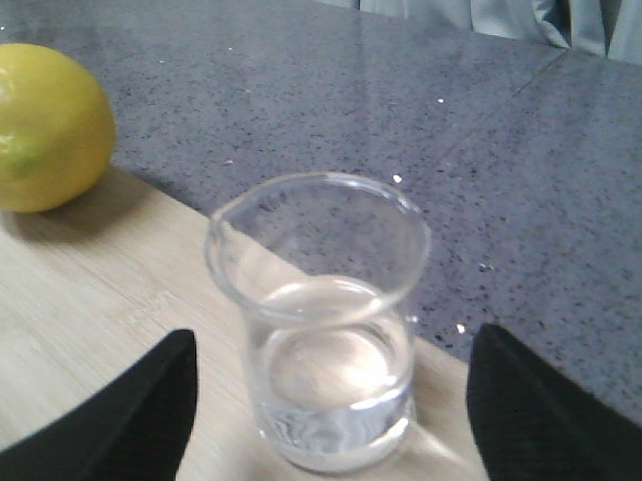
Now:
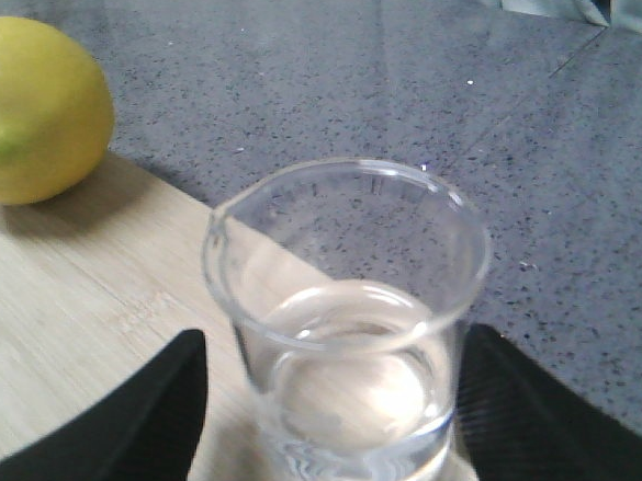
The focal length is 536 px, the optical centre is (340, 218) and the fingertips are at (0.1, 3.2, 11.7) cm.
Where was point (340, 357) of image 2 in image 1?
[317, 330]
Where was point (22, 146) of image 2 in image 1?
[37, 160]
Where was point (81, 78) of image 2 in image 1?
[88, 99]
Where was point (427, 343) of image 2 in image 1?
[389, 325]
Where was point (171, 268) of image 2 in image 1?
[170, 269]
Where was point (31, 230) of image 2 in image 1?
[42, 236]
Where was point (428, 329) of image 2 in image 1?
[381, 304]
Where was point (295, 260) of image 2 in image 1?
[280, 261]
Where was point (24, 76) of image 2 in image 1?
[39, 98]
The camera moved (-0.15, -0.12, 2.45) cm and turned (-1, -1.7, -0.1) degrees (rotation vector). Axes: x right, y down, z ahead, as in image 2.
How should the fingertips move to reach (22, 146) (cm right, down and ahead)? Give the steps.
In image 1: (37, 160)
Lens distortion: small
With the camera's turn undone = (37, 160) rotated by (1, 1.7, 0.1) degrees = (57, 151)
Shift in x = 57 - 22 = 35 px
Pixels from centre = 57 - 340 = -283 px
Depth = (focal length · move right - pixels from centre · move ahead) / shift = (536 · (-0.15) - (-283) · 2.45) / 35 = (-80.4 - (-693.35)) / 35 = 612.95 / 35 = 17.5 cm
Right of the camera = (x - centre x) · depth / focal length = (22 - 340) · 17.5 / 536 = -10.4 cm
Down from the camera = (y - centre y) · depth / focal length = (146 - 218) · 17.5 / 536 = -2.4 cm
Offset = (right, down, depth) - fingertips = (-10.4, -2.4, 17.5) - (0.1, 3.2, 11.7) = (-10.5, -5.6, 5.8) cm
If I closed now, would that point be between the fingertips? no
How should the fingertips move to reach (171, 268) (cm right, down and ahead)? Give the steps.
In image 1: (170, 269)
Lens distortion: small
With the camera's turn undone = (170, 269) rotated by (1, 1.7, 0.1) degrees = (188, 259)
Shift in x = 188 - 171 = 17 px
Pixels from centre = 188 - 340 = -152 px
Depth = (focal length · move right - pixels from centre · move ahead) / shift = (536 · (-0.15) - (-152) · 2.45) / 17 = (-80.4 - (-372.4)) / 17 = 292 / 17 = 17.2 cm
Right of the camera = (x - centre x) · depth / focal length = (171 - 340) · 17.2 / 536 = -5.4 cm
Down from the camera = (y - centre y) · depth / focal length = (268 - 218) · 17.2 / 536 = 1.6 cm
Offset = (right, down, depth) - fingertips = (-5.4, 1.6, 17.2) - (0.1, 3.2, 11.7) = (-5.5, -1.6, 5.5) cm
If I closed now, would that point be between the fingertips? no
